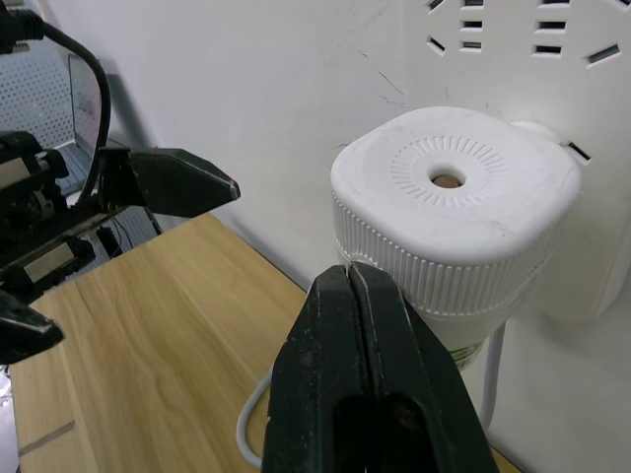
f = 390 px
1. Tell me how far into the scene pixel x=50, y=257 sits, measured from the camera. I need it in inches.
~6.1 inches
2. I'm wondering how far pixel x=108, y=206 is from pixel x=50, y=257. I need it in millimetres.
~34 millimetres
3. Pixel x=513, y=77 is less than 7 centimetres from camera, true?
no
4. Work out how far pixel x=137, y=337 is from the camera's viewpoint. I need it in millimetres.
~424 millimetres
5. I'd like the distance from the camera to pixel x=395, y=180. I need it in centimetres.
~9.7 centimetres
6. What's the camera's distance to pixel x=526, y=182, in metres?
~0.088 metres
